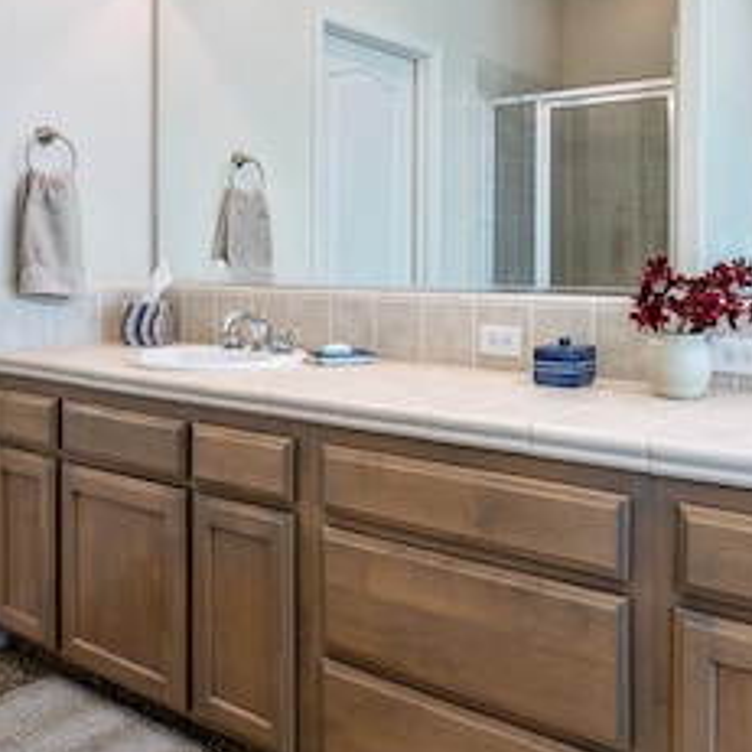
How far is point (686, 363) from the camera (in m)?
1.72
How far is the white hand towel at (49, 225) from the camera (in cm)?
256.8
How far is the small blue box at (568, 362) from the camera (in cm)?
190.1
